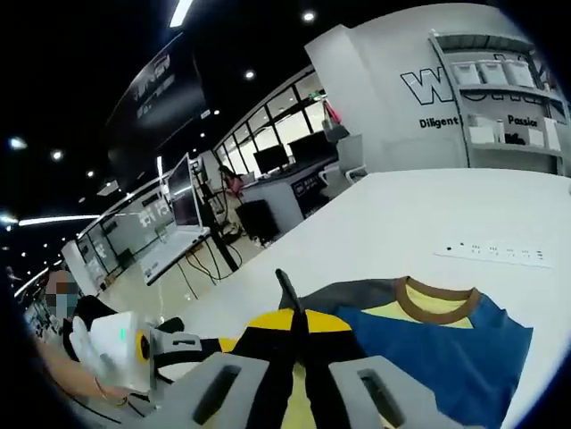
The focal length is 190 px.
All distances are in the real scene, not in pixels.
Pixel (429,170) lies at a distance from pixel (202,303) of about 1006 mm.
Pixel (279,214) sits 2400 mm from the camera.
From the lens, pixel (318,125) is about 3207 mm away.
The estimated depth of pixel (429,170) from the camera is 681 mm.
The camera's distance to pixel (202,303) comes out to 417 mm.
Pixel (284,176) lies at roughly 2179 mm from the camera.
